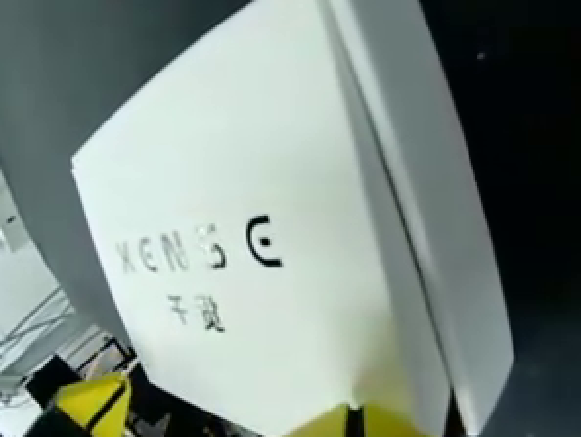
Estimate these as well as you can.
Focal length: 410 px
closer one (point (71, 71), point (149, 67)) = Point (149, 67)
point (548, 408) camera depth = 0.136 m
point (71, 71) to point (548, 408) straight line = 0.353 m
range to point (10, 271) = 2.540 m
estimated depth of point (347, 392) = 0.108 m
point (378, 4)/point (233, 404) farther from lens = Point (233, 404)
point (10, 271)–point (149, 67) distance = 3.140 m
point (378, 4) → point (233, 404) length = 0.152 m
